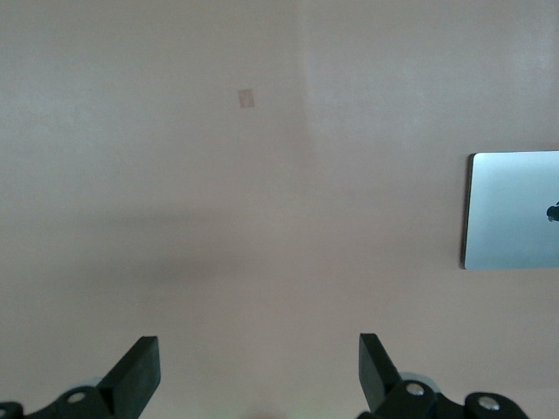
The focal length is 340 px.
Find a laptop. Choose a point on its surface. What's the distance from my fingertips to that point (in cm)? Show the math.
Where the fingertips would meet: pixel (260, 341), depth ≈ 16.4 cm
Laptop: pixel (511, 231), depth ≈ 59.8 cm
Ahead = object depth − fingertip depth = 59.8 − 16.4 = 43.4 cm
Right of the fingertips ≈ 41.9 cm
Down from the fingertips ≈ -2.9 cm
Straight-line distance = √(ahead² + right² + down²) = √(43.4² + 41.9² + (-2.9)²) = 60.4 cm
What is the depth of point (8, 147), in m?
0.563
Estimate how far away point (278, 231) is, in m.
0.597
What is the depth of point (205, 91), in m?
0.550
